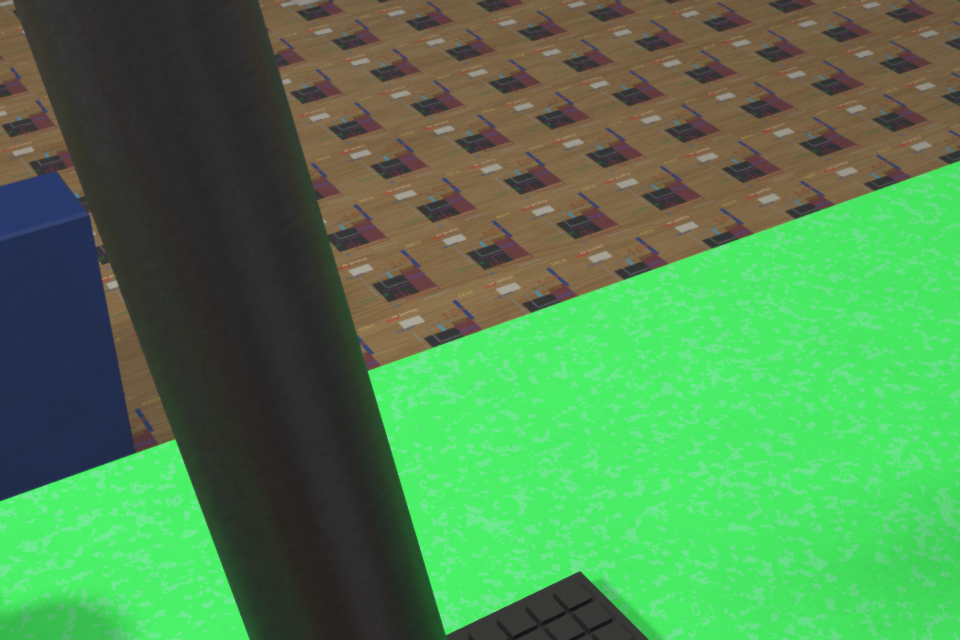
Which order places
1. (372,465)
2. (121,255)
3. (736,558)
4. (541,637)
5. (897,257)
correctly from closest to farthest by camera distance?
(121,255), (372,465), (541,637), (736,558), (897,257)

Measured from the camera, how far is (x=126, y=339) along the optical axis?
2.410m

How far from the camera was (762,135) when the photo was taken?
290.0 cm

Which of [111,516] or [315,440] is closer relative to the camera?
[315,440]

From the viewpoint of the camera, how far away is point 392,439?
1037 mm

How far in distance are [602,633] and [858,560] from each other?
0.570ft

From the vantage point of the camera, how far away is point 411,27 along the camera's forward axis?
3.331 m

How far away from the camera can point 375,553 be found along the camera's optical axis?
45.0 cm

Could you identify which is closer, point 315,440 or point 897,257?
point 315,440

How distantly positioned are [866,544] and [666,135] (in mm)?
2025

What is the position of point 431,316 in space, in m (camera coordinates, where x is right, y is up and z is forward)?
(-0.075, 0.005, 2.441)

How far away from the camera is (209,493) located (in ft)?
1.437

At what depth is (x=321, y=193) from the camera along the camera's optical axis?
9.065ft

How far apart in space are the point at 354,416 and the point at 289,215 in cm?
6.3

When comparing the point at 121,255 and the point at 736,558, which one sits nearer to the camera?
the point at 121,255

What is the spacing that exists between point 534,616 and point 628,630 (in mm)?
53

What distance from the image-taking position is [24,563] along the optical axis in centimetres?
94.8

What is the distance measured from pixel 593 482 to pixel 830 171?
1905 mm

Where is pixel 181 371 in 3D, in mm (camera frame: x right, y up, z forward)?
(-79, -14, 415)

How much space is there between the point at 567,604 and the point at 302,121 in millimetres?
2206

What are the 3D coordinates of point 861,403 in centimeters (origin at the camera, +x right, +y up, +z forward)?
(25.7, -5.6, 105.7)

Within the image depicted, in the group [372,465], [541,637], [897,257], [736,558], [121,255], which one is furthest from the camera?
[897,257]

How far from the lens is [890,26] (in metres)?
3.278
